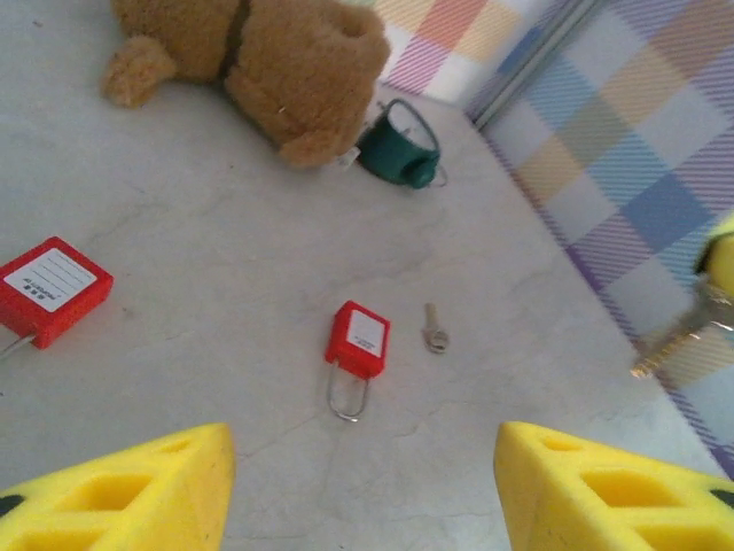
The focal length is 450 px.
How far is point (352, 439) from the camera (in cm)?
28.7
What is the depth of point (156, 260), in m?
0.28
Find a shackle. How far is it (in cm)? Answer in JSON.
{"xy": [348, 397], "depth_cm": 30.4}
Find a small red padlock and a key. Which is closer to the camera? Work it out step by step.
Small red padlock: pixel (359, 340), depth ≈ 31.2 cm
Key: pixel (434, 330), depth ≈ 39.3 cm
Depths: 31.2 < 39.3
Closer to the camera: small red padlock
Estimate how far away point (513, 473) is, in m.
0.08
